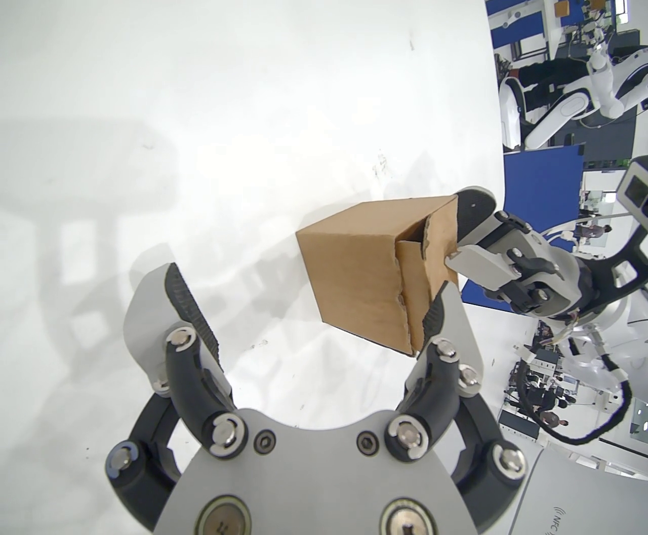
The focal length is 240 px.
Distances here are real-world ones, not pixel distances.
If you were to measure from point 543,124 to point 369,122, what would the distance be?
243.8 centimetres

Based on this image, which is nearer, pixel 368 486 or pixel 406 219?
pixel 368 486

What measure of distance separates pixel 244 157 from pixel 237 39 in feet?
0.214

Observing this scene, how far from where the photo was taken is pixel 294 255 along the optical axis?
178 millimetres

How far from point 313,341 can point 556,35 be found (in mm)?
2283

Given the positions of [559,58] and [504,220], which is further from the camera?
[559,58]

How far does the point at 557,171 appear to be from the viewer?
0.712 m

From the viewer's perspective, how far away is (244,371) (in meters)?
0.164

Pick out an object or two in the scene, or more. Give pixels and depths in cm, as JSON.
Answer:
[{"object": "worktop", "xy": [202, 152], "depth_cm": 12.8}]

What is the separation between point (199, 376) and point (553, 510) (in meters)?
0.461

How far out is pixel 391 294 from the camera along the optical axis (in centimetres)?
13.7

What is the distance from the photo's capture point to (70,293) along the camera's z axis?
3.95 inches

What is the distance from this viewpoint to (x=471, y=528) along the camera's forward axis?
0.044 metres

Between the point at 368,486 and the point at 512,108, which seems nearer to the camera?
the point at 368,486

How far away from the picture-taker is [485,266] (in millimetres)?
163

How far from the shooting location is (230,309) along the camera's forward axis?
0.151m

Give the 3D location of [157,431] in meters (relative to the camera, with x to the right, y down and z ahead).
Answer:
(-0.051, 0.051, 0.074)

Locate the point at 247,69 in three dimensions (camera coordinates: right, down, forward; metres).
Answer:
(-0.040, -0.119, 0.135)
